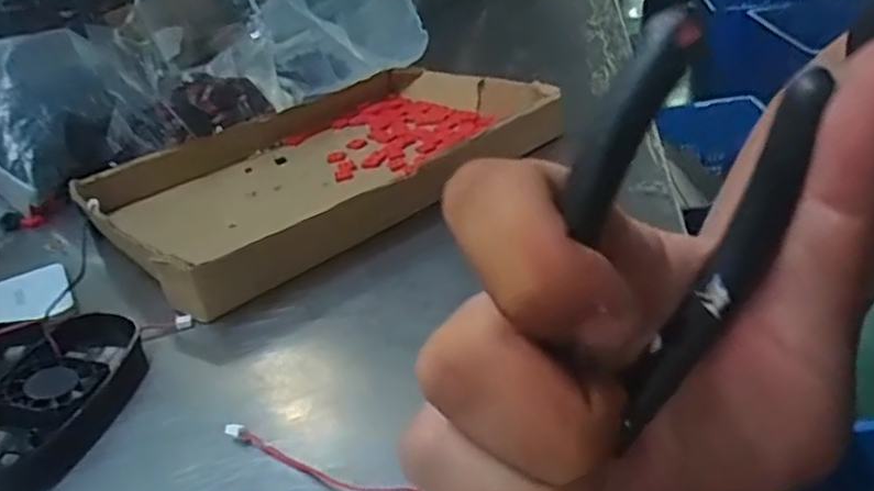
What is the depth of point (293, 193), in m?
0.512
